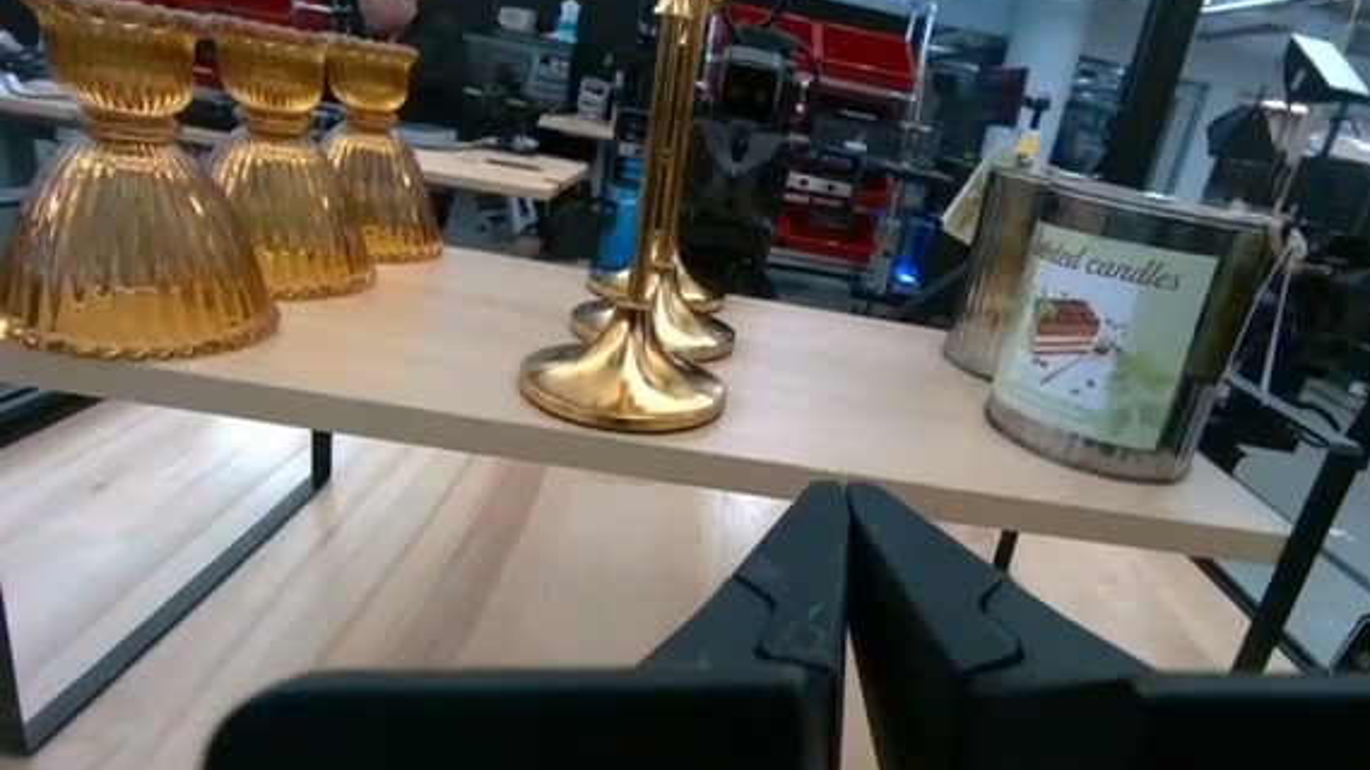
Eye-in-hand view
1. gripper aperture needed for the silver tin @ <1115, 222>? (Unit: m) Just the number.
0.069
